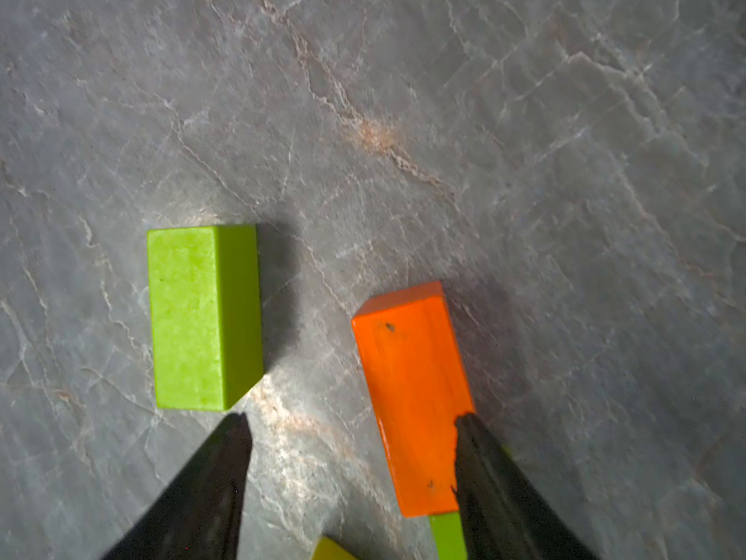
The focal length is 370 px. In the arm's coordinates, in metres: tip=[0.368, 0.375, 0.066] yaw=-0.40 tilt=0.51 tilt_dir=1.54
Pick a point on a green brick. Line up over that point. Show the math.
Green brick: at (204, 259)
Where the gripper would land: (360, 400)
Offset right in the image ≈ -0.054 m
Offset up in the image ≈ 0.040 m
Image right, in the arm's axes = (cos(yaw), sin(yaw)) = (cos(-0.40), sin(-0.40)) = (0.921, -0.389)
Image up, in the arm's axes = (-sin(yaw), cos(yaw)) = (0.389, 0.921)
Move = offset right * image right + offset up * image up = -0.054 * (0.921, -0.389) + 0.040 * (0.389, 0.921) = (-0.034, 0.058) m
New position = tip + move = (0.368, 0.375) + (-0.034, 0.058) = (0.334, 0.433) m
Length of the move = sqrt((-0.034)^2 + 0.058^2) = 0.067 m
Lined up before the move (within 0.02 m)? 0.067 >= 0.02, so no
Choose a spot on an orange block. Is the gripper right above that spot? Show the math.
Orange block: at (403, 331)
Where the gripper would land: (360, 400)
Offset right in the image ≈ 0.013 m
Offset up in the image ≈ 0.021 m
Image right, in the arm's axes = (cos(yaw), sin(yaw)) = (cos(-0.40), sin(-0.40)) = (0.921, -0.389)
Image up, in the arm's axes = (-sin(yaw), cos(yaw)) = (0.389, 0.921)
Move = offset right * image right + offset up * image up = 0.013 * (0.921, -0.389) + 0.021 * (0.389, 0.921) = (0.020, 0.014) m
New position = tip + move = (0.368, 0.375) + (0.020, 0.014) = (0.388, 0.389) m
Length of the move = sqrt(0.020^2 + 0.014^2) = 0.024 m
Lined up (within 0.02 m)? 0.024 >= 0.02, so no
